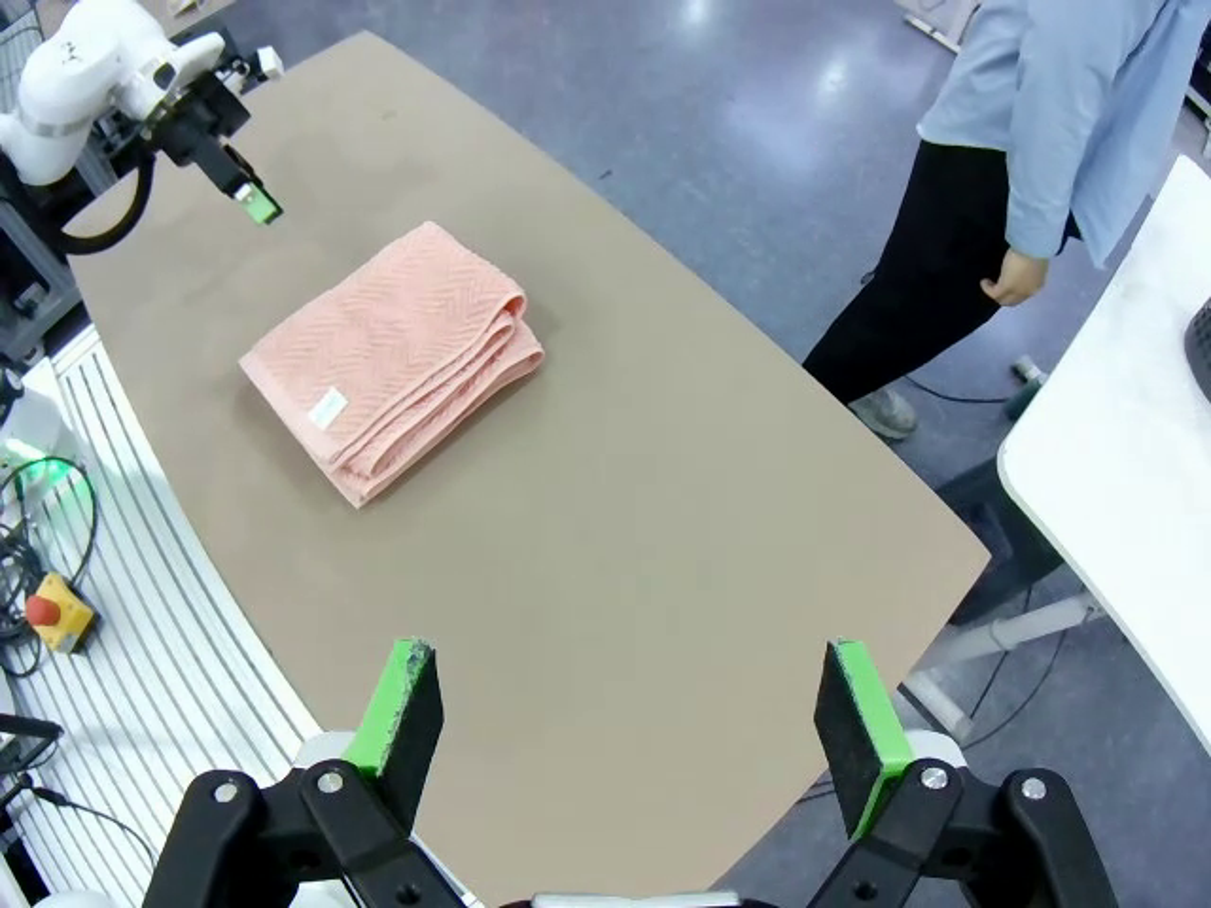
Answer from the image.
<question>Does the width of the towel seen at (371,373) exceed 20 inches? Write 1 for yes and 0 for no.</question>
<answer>0</answer>
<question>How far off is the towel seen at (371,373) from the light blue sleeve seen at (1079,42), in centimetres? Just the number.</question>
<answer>82.0</answer>
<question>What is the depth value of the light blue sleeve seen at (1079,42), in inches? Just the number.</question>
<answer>19.7</answer>
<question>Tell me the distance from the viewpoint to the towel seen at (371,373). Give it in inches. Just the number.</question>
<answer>24.7</answer>
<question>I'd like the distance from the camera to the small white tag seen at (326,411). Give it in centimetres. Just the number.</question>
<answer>61.3</answer>
